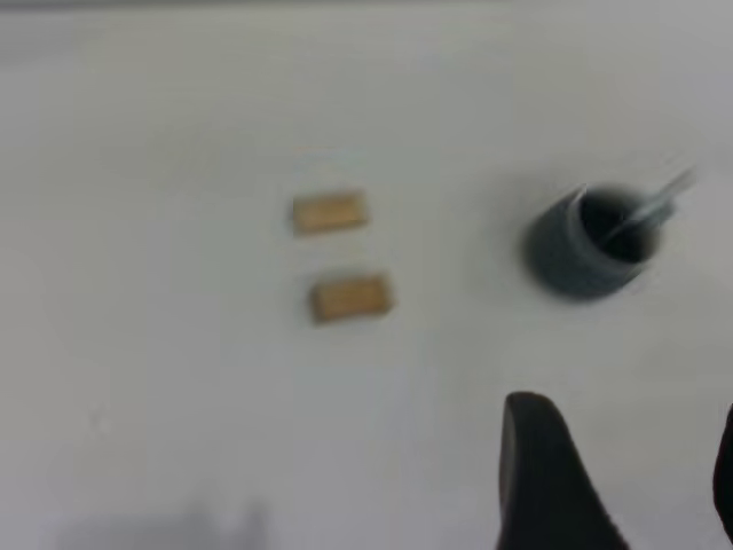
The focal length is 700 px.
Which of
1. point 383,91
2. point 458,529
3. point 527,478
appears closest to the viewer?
point 527,478

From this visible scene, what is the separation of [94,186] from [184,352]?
16.2 centimetres

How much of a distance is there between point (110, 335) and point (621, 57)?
0.578 meters

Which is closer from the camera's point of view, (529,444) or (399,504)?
(529,444)

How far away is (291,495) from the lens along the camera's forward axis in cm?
53.0

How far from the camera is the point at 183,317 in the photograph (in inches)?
22.14

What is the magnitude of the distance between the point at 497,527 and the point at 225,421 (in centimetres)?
22.7

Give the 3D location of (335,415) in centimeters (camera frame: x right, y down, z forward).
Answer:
(-3.1, 10.5, 55.8)

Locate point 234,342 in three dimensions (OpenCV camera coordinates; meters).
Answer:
(-0.112, 0.047, 0.563)

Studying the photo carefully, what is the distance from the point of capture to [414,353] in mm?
588

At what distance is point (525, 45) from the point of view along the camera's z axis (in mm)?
728

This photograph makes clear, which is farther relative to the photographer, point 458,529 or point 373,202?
point 373,202

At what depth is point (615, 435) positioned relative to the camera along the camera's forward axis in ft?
1.955

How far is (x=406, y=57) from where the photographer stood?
693 millimetres

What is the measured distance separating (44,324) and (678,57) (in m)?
0.680

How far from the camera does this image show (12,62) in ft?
1.997

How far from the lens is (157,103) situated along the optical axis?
24.54 inches

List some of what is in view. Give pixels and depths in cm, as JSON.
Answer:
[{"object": "cup", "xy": [573, 261], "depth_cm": 58.9}]
